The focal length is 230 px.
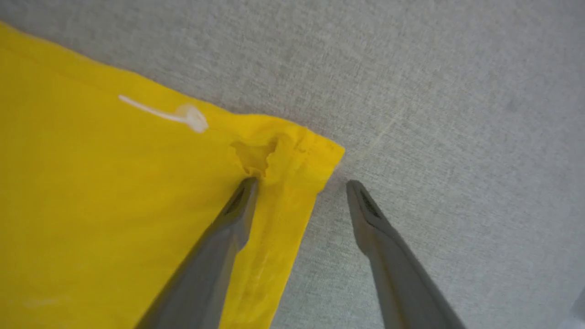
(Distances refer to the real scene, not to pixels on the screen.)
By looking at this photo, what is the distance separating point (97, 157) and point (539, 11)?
0.231 m

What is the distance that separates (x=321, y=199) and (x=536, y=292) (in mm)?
190

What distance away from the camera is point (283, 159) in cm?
9.0

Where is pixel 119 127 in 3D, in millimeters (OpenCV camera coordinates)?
(-64, -13, 81)

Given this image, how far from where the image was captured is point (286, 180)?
0.304 ft

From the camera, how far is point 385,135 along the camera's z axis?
10.4 cm

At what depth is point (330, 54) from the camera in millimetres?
93

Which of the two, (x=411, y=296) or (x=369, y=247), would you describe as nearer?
(x=411, y=296)

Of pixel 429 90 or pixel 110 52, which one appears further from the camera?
pixel 429 90

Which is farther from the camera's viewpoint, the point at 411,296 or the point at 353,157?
the point at 353,157

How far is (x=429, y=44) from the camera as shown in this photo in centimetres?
10.3

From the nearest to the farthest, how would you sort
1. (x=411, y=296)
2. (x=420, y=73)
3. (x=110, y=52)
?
(x=411, y=296), (x=110, y=52), (x=420, y=73)

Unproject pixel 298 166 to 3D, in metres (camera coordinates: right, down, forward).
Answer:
(0.002, 0.001, 0.090)

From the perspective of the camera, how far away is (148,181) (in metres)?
0.087

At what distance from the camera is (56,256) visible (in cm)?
8.4

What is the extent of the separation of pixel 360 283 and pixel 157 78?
0.130m

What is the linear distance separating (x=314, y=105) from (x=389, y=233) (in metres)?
0.057

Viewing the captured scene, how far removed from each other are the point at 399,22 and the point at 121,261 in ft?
0.515

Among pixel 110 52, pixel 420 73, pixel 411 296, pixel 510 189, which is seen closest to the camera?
pixel 411 296

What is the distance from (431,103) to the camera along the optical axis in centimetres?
10.7

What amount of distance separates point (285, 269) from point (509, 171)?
0.447ft

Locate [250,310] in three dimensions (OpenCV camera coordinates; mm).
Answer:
(-20, 70, 104)

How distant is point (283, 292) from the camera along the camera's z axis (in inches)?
4.23
